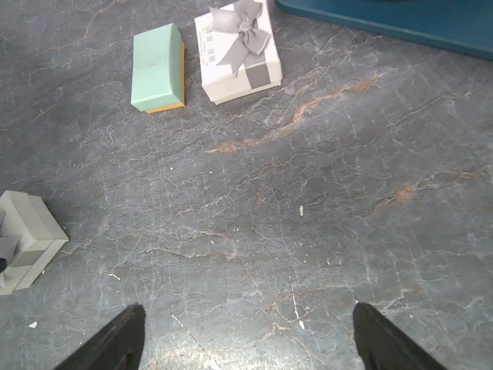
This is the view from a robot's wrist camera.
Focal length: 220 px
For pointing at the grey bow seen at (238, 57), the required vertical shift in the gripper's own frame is up.
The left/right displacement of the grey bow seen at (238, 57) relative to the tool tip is 13 millimetres left.
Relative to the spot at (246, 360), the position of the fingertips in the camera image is higher.
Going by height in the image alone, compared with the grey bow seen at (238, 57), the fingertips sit lower.
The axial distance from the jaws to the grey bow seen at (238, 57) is 161 millimetres.
